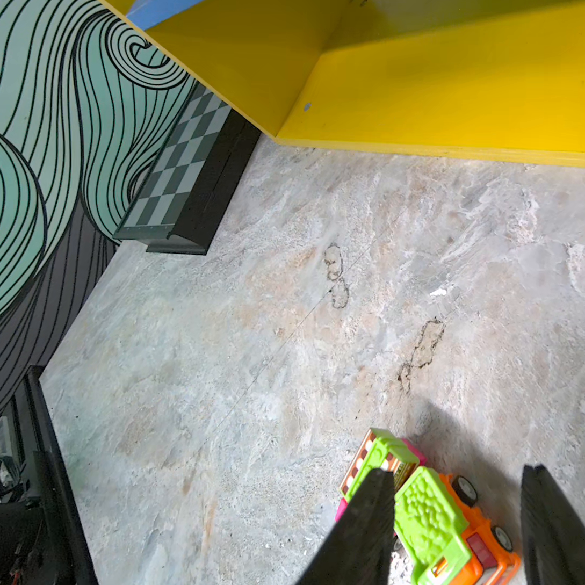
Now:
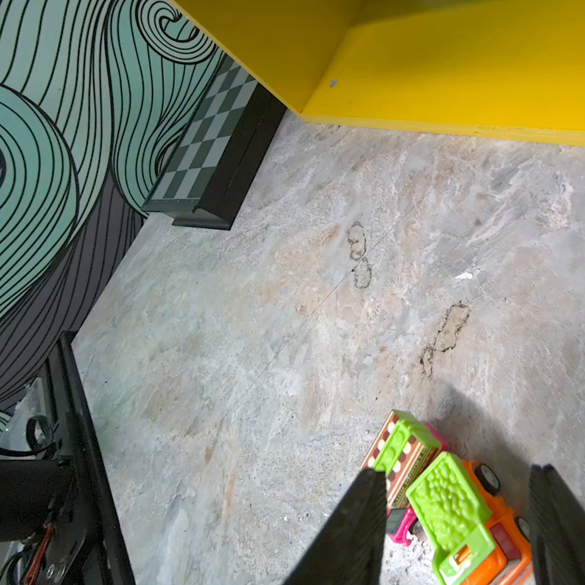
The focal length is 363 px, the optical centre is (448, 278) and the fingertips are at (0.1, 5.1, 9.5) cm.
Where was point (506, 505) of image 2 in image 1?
[483, 515]
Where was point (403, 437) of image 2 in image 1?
[380, 454]
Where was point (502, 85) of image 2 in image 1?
[469, 108]
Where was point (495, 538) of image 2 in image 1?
[471, 548]
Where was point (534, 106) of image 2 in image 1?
[499, 127]
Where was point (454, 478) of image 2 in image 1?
[431, 492]
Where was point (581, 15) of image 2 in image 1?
[540, 41]
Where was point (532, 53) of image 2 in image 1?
[496, 77]
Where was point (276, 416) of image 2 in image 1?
[256, 441]
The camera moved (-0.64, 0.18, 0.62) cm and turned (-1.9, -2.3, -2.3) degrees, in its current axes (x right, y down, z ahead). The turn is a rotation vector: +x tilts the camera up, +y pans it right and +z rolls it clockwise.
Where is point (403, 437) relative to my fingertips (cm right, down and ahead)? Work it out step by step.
In image 1: (380, 454)
Lens distortion: small, but non-square pixels can throw off triangulation
Depth by eye ≈ 15.6 cm
Right of the camera ≈ -2.0 cm
Down from the camera ≈ 6.4 cm
Offset = (right, down, depth) - fingertips = (-2.0, 6.4, 15.6) - (0.1, 5.1, 9.5) = (-2.1, 1.3, 6.1) cm
Is that point where the fingertips would close? no
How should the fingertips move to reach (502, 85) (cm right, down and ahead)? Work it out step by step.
In image 1: (469, 108)
Lens distortion: small
Without the rotation = (469, 108) rotated by (1.9, 2.3, 2.3) degrees = (491, 94)
Shift in x = 491 - 502 = -11 px
Pixels from centre = 491 - 448 = 43 px
Depth = (focal length × move right - pixels from centre × move ahead) / shift = (363 × (-0.64) - 43 × 0.62) / (-11) = (-232.32 - 26.66) / (-11) = -258.98 / (-11) = 23.5 cm
Right of the camera ≈ 3.5 cm
Down from the camera ≈ -11.6 cm
Offset = (right, down, depth) - fingertips = (3.5, -11.6, 23.5) - (0.1, 5.1, 9.5) = (3.4, -16.7, 14.0) cm
Is that point where the fingertips would close? no
